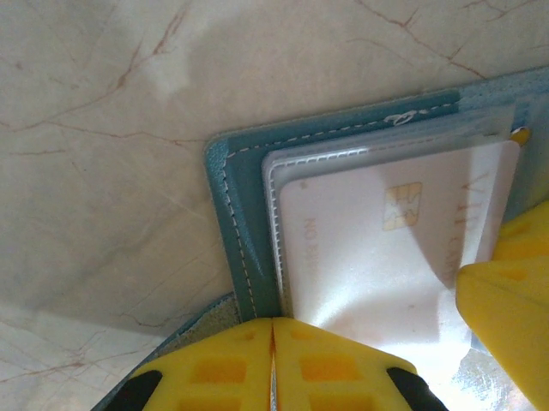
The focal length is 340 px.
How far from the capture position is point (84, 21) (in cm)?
5.3

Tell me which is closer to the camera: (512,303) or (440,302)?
(512,303)

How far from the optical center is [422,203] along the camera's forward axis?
76 millimetres

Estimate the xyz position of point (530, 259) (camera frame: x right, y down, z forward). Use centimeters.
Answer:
(6.0, 1.2, 7.6)

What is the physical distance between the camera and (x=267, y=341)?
7.4cm

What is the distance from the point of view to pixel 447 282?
0.089 m

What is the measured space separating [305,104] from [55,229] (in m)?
0.057

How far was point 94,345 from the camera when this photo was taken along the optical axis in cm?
8.3

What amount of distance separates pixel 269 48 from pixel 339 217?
3.7 cm

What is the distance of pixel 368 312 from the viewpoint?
0.293 feet

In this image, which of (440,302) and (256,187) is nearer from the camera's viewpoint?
(256,187)

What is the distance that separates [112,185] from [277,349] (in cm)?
4.7

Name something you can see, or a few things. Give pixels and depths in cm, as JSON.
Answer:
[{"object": "open card holder", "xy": [245, 214], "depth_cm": 7.4}]

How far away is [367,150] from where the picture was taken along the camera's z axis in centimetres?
6.9

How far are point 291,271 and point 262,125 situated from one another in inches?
1.33

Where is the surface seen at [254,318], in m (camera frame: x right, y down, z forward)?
(-0.004, 0.029, 0.088)

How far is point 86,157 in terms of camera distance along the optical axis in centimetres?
6.3
